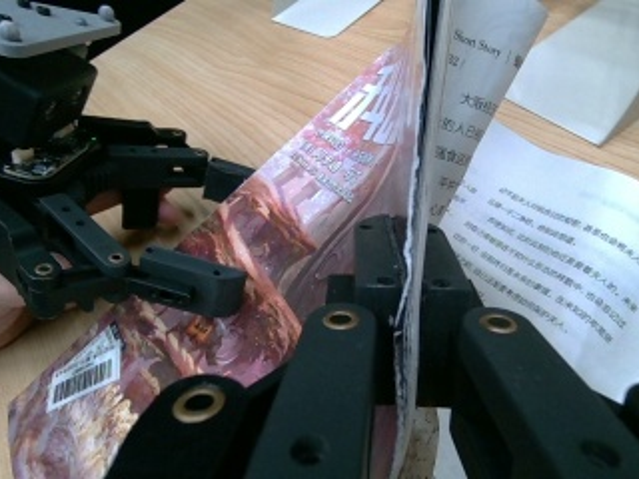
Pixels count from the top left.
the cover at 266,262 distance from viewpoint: 19.2cm
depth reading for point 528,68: 24.6cm
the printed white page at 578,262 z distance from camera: 17.0cm
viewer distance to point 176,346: 20.0cm
